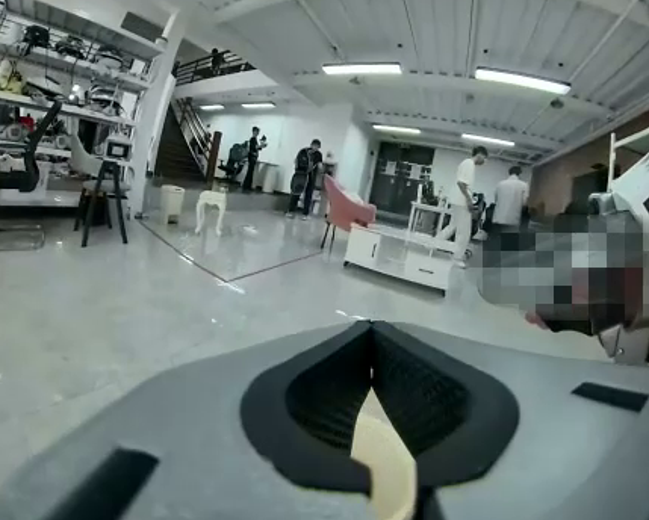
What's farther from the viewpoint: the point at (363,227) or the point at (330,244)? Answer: The farther one is the point at (330,244).
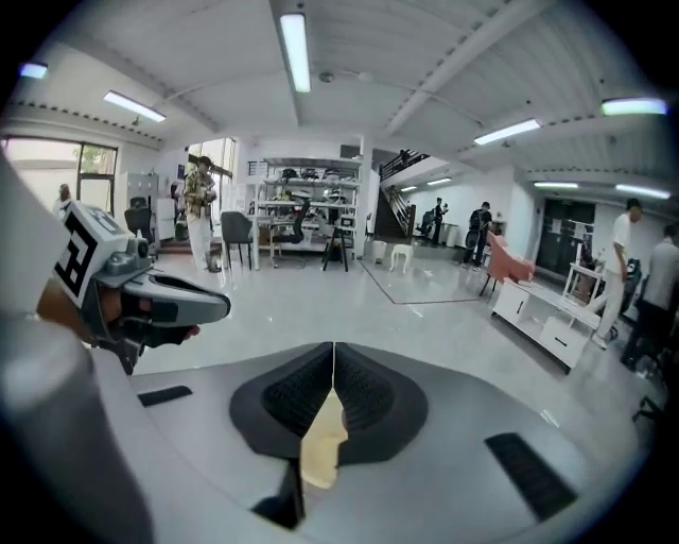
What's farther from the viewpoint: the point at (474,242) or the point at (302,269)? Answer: The farther one is the point at (474,242).
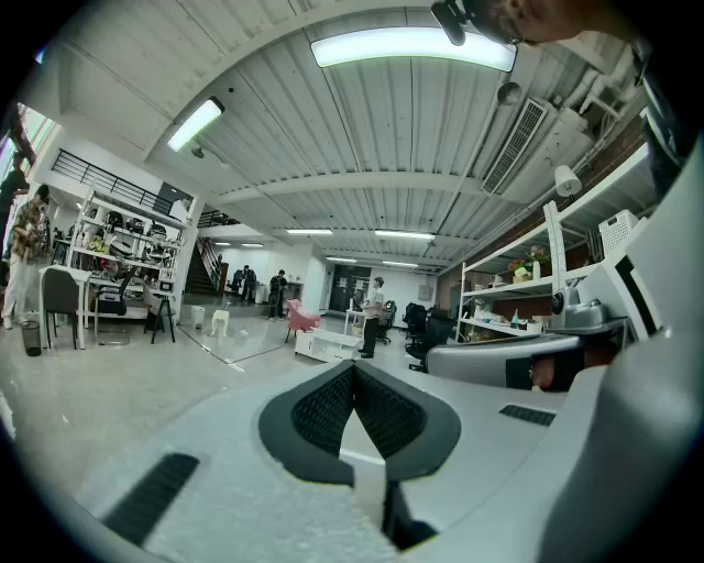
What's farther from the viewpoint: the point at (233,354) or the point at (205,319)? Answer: The farther one is the point at (205,319).
